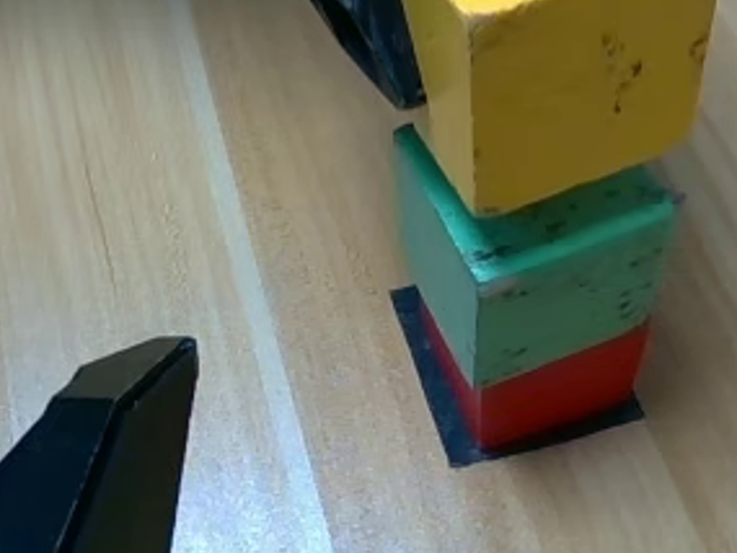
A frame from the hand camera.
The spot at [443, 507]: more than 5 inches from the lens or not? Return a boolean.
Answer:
True
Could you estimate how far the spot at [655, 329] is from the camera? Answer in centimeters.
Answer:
The depth is 25.9 centimeters.
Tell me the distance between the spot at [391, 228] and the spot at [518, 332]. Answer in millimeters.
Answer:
Roughly 89 millimeters in a straight line.
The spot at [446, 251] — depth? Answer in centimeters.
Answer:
20.1 centimeters or so.
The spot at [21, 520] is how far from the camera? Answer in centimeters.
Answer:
Roughly 8.7 centimeters.
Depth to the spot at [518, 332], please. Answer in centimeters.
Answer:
The depth is 20.3 centimeters.
